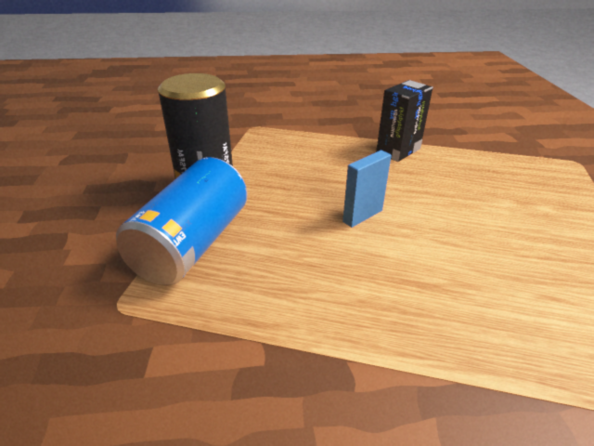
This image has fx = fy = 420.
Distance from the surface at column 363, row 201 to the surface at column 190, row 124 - 0.186 metres
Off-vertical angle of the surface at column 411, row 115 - 0 deg
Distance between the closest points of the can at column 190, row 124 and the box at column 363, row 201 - 0.135 metres
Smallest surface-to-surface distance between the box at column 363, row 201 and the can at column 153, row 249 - 0.098 metres
